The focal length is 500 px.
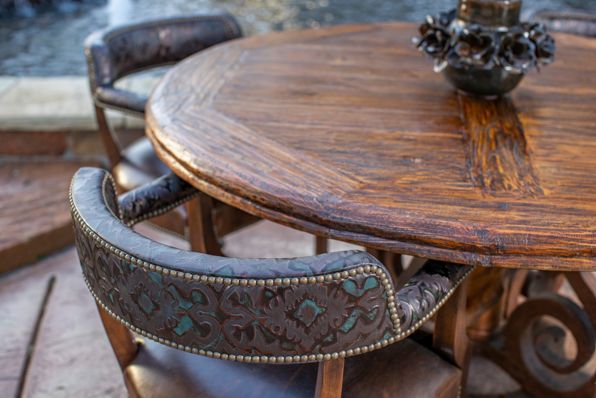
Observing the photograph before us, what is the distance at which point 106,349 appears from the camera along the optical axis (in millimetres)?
1441

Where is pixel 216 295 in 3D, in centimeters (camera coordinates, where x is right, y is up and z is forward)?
(-9, -10, 52)

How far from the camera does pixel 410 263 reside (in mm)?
1130

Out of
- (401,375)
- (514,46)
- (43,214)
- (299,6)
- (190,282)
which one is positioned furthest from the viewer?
(299,6)

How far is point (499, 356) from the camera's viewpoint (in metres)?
1.33

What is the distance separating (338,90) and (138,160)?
0.65 meters

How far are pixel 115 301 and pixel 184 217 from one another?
25.9 inches

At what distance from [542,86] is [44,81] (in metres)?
2.01

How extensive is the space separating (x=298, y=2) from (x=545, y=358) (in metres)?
3.69

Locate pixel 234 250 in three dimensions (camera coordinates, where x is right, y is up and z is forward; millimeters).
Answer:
(-241, -195, 1869)

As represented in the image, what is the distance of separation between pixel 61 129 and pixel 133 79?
415mm

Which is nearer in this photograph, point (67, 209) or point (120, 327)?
point (120, 327)

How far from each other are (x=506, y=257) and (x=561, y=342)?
2.34ft

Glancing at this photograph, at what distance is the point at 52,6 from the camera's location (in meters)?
3.87

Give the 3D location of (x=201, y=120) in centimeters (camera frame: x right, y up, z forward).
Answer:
(-19, 15, 96)

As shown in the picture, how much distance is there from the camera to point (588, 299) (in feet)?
3.64

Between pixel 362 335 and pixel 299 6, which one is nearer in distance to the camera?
pixel 362 335

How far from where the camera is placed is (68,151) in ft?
6.91

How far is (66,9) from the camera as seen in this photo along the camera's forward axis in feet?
12.6

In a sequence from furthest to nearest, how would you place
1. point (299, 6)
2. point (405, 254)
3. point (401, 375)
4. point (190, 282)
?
point (299, 6)
point (401, 375)
point (405, 254)
point (190, 282)

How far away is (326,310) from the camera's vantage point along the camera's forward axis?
1.73 feet

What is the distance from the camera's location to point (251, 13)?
392cm

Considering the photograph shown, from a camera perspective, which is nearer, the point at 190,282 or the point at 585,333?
the point at 190,282
